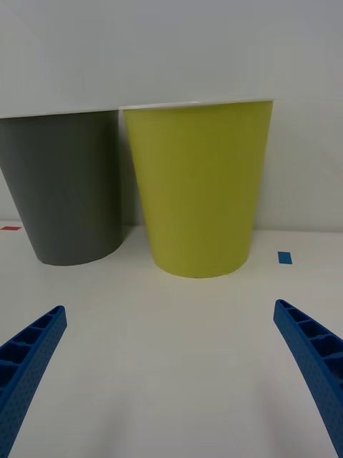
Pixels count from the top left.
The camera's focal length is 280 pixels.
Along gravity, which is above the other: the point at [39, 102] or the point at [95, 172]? The point at [39, 102]
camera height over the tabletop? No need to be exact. 23 centimetres
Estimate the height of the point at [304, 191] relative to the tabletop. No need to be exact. 8 centimetres
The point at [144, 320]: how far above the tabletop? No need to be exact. 0 centimetres
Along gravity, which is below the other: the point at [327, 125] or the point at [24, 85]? The point at [327, 125]
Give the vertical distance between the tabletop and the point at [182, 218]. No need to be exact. 9 centimetres
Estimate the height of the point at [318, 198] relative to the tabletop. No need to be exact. 7 centimetres
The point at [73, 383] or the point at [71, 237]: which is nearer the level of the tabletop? The point at [73, 383]
